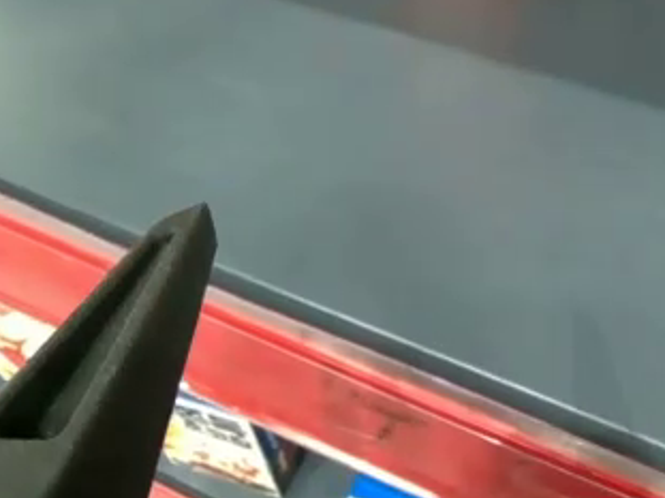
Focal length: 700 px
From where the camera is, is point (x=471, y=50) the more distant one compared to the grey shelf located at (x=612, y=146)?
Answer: Yes.
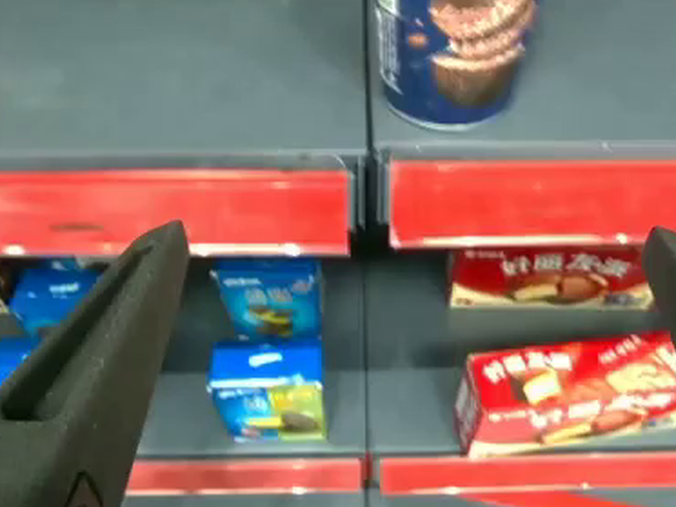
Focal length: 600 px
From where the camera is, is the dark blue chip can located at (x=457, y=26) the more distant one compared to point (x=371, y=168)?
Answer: No.
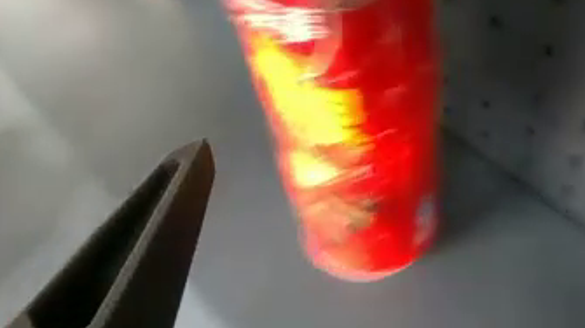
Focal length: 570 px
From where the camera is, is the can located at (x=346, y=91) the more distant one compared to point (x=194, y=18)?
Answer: No.
